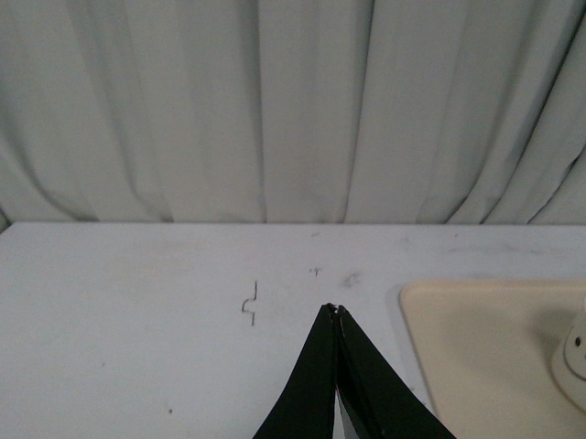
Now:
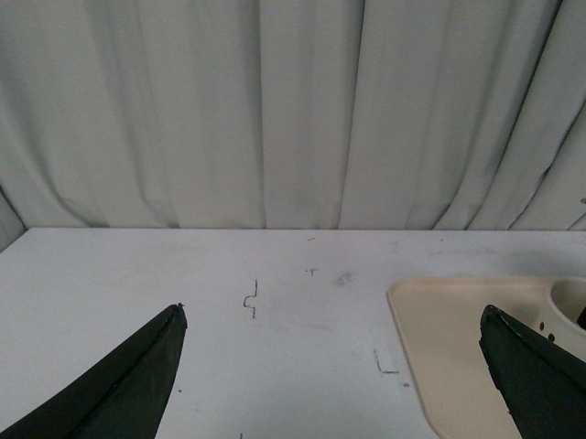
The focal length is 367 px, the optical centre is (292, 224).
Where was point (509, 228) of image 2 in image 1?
[529, 222]
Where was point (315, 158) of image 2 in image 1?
[320, 147]
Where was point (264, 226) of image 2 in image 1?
[264, 220]
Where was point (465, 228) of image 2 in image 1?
[482, 222]
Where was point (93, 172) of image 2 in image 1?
[77, 163]
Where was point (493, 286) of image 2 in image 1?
[515, 288]
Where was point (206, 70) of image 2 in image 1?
[198, 48]
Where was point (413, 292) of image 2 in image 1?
[427, 295]
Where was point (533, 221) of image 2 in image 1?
[557, 214]
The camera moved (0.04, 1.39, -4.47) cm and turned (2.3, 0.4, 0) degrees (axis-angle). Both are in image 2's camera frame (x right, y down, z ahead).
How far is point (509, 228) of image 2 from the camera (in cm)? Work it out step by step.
Same point in image 1: (529, 222)
Lens distortion: small
Corrected for the turn = (529, 222) rotated by (-2.3, -0.4, 0) degrees = (526, 237)
Shift in x = 526 - 509 = 17 px
Pixels from centre = 526 - 292 = 234 px
Depth = (focal length × move right - pixels from centre × move ahead) / shift = (367 × 0.04 - 234 × (-4.47)) / 17 = (14.68 - (-1045.98)) / 17 = 1060.66 / 17 = 62.4 cm
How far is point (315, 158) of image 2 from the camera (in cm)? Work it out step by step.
Same point in image 1: (320, 147)
Lens distortion: small
Corrected for the turn = (320, 147) rotated by (-2.3, -0.4, 0) degrees = (317, 162)
Shift in y = 162 - 158 = 4 px, too small to triangulate
Estimated depth ≈ 51.9 cm
